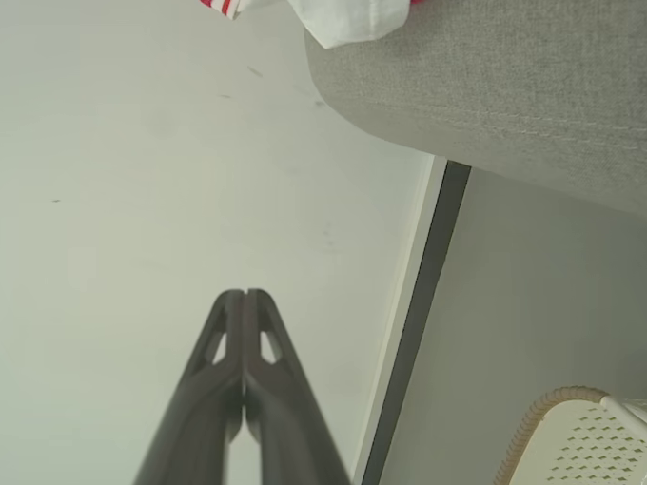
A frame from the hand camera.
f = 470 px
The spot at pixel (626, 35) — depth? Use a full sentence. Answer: The z-distance from the camera to the spot at pixel (626, 35) is 0.160 metres.
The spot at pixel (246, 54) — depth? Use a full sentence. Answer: The z-distance from the camera to the spot at pixel (246, 54) is 0.587 metres.
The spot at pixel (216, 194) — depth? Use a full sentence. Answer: The z-distance from the camera to the spot at pixel (216, 194) is 0.636 metres.
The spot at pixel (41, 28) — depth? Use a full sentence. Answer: The z-distance from the camera to the spot at pixel (41, 28) is 0.509 metres.
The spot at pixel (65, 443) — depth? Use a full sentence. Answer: The z-distance from the camera to the spot at pixel (65, 443) is 0.707 metres.
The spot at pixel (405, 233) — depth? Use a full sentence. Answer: The z-distance from the camera to the spot at pixel (405, 233) is 0.741 metres.
